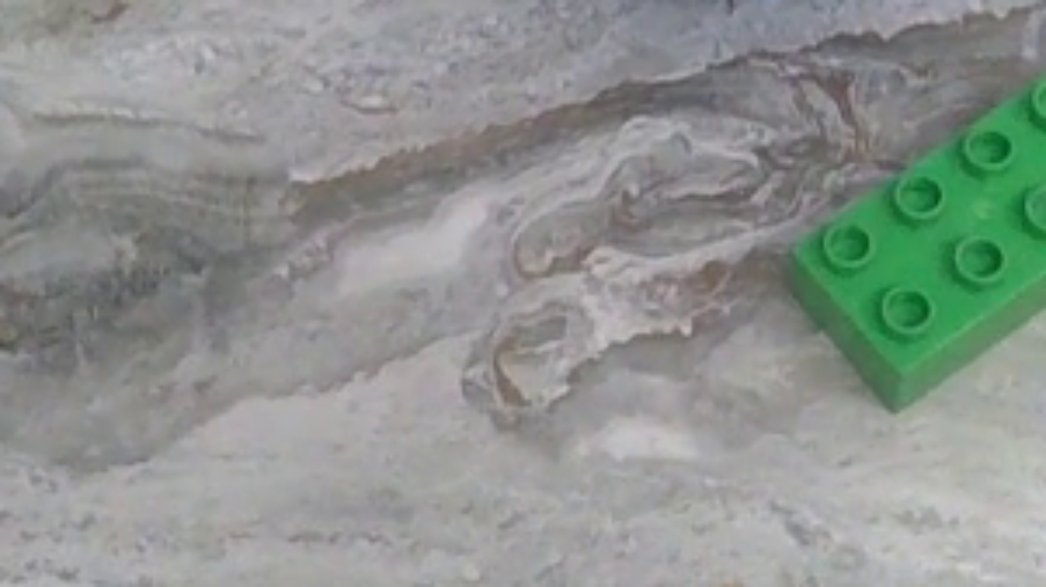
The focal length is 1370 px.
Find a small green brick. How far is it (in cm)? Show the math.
Pixel: (922, 272)
Endpoints: (928, 152), (1039, 312)
Size in the image = sqrt((1039 - 928)**2 + (312 - 152)**2) = 195 px
Actual size ~ 3.5 cm
Depth = focal length * actual size / size in the image = 1370 * 3.5 / 195 = 24.6 cm
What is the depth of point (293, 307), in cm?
28.3
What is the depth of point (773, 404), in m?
0.256
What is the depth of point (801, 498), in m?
0.246
